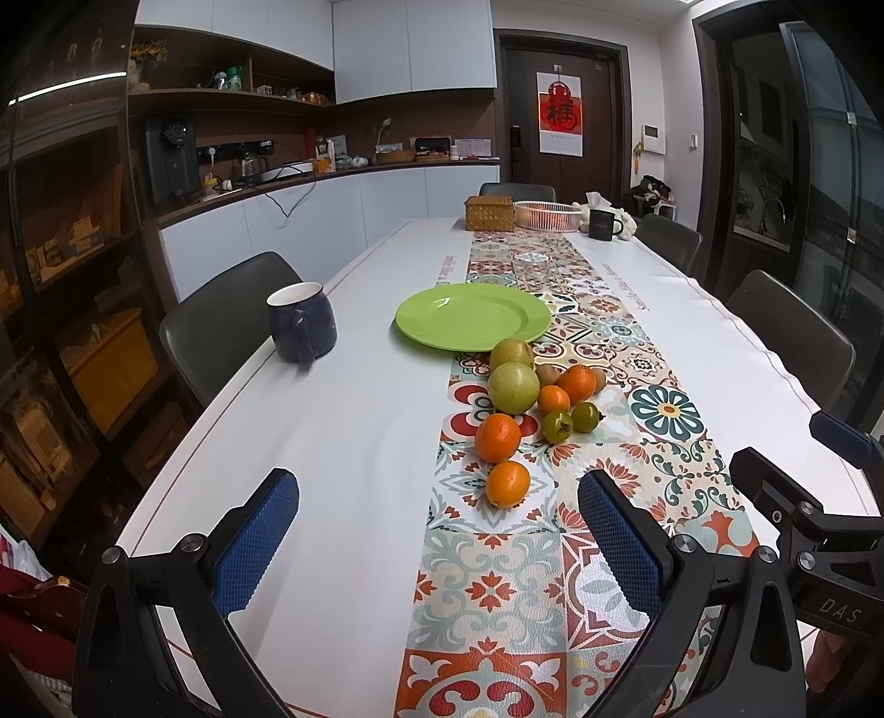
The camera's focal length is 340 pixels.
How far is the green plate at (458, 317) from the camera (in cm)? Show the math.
True span ≈ 22.0 cm
Opposite edges: (395, 317), (550, 317)
Span in the image = 550 − 395 = 155 px
Depth = focal length × true span / span in the image = 340 × 22.0 / 155 = 48.3 cm
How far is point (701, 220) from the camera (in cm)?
142.7
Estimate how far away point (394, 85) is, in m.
1.522
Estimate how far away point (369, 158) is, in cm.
206.5
